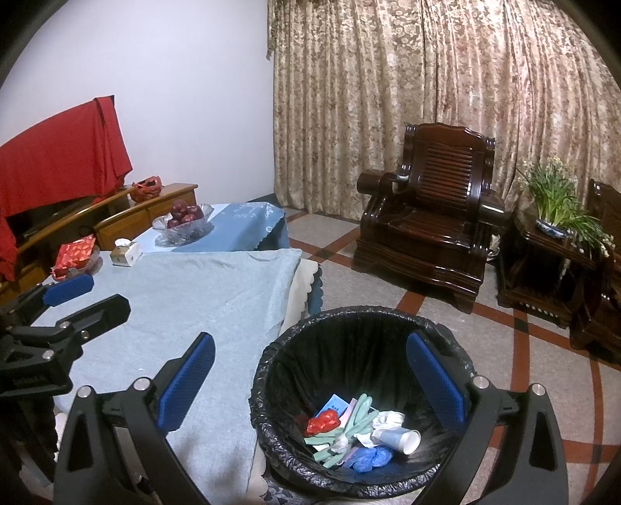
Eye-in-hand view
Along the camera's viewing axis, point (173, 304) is 0.499 metres out.
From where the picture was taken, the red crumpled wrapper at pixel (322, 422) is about 0.429 metres away.
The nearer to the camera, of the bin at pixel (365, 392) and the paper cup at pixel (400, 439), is the paper cup.
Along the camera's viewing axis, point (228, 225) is 0.936 metres out.
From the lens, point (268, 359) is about 0.343 metres away.
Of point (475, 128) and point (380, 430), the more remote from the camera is point (475, 128).
